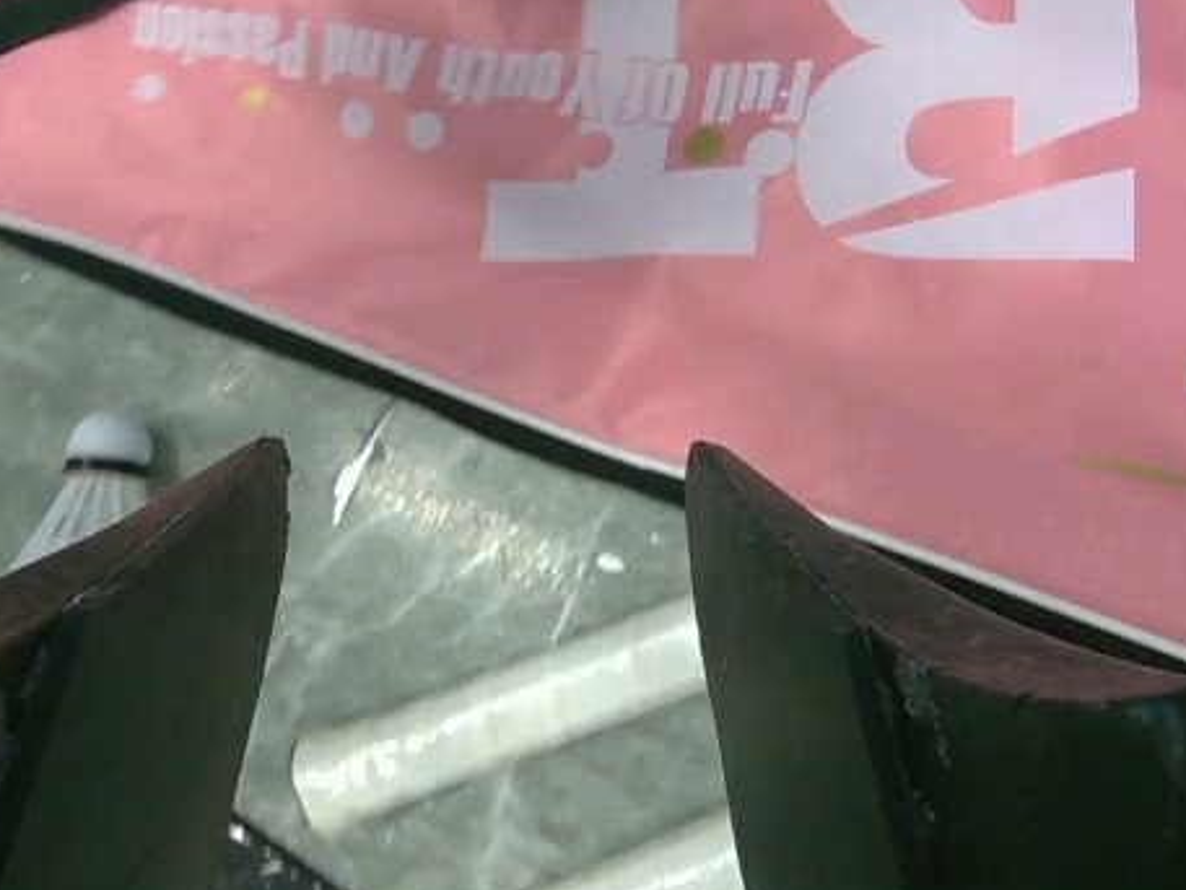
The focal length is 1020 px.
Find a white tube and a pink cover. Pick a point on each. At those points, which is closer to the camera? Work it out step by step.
White tube: at (369, 766), depth ≈ 29.2 cm
Pink cover: at (904, 182), depth ≈ 25.9 cm
Compare the depths: 25.9 < 29.2
Answer: pink cover
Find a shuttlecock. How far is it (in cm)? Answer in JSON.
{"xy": [110, 450], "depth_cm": 32.8}
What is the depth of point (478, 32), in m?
0.314
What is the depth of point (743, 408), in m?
0.267
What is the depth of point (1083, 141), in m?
0.246
